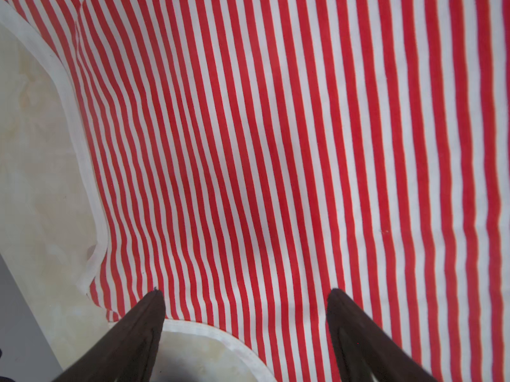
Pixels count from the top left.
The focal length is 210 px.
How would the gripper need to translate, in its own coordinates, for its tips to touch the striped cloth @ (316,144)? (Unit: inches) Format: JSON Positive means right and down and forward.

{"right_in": 1.7, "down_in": -2.1, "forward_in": 2.3}

